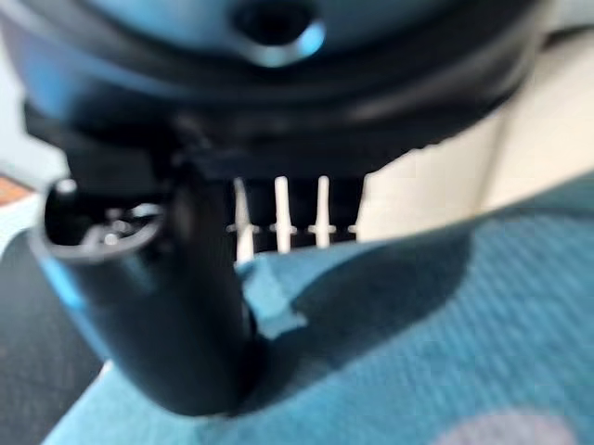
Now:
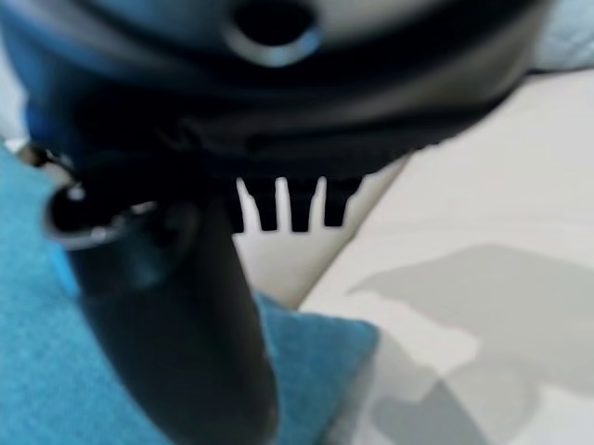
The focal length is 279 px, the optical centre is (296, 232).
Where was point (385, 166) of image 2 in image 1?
on the gripper
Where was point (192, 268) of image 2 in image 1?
on the gripper
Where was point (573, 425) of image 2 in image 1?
out of view
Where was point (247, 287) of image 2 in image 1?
on the gripper
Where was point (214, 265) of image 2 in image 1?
on the gripper
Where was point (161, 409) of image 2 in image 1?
on the gripper
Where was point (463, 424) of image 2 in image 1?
out of view
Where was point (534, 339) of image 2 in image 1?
out of view
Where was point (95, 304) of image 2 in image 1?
on the gripper
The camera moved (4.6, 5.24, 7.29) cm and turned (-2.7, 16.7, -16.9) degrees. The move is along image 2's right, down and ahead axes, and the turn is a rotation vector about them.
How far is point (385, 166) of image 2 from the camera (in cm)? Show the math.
Same point in image 1: it moves with the camera, so can't triangulate
Depth ≈ 7.0 cm
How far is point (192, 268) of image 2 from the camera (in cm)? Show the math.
Same point in image 1: it moves with the camera, so can't triangulate
Depth ≈ 6.3 cm
